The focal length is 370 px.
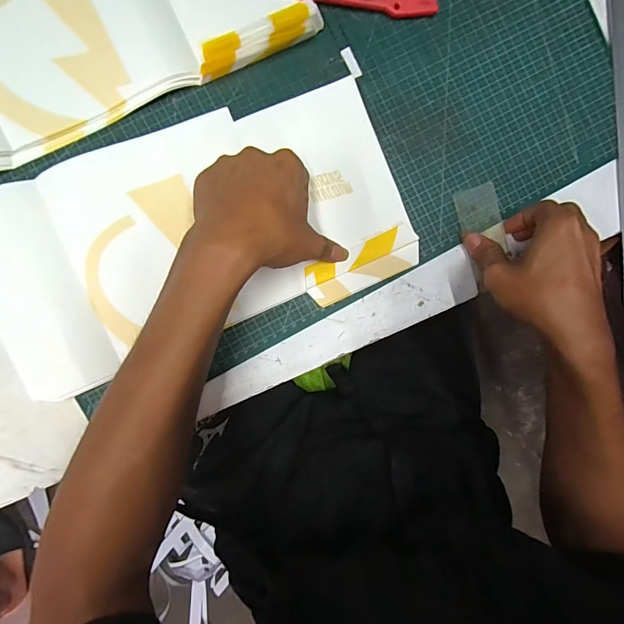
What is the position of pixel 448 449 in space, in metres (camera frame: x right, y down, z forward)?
(0.155, 0.156, 0.419)

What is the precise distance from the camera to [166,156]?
320 mm

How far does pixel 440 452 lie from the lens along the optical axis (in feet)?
1.370

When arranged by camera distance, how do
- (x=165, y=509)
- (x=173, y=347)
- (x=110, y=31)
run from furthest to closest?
1. (x=110, y=31)
2. (x=165, y=509)
3. (x=173, y=347)

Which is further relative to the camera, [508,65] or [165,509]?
[508,65]

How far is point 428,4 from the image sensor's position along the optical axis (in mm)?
337

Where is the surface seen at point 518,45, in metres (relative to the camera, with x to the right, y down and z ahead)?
(0.199, -0.257, 0.355)

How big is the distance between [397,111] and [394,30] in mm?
75

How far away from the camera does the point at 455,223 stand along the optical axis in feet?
1.152

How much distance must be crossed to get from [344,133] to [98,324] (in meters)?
0.273

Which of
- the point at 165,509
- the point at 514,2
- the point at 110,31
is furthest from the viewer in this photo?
the point at 514,2

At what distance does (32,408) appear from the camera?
1.056 ft

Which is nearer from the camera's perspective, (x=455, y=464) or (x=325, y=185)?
(x=325, y=185)

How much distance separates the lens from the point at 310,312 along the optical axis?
1.117ft

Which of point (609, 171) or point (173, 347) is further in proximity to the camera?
point (609, 171)

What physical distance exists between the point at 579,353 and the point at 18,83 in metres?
0.487

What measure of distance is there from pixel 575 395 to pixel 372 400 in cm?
23.2

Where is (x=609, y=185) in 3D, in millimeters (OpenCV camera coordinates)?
(300, -128, 370)

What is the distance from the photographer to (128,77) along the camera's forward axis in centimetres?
30.8

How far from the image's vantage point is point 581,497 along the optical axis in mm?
299

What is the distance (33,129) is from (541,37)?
0.470 meters

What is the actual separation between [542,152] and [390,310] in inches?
8.50

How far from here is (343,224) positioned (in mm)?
337
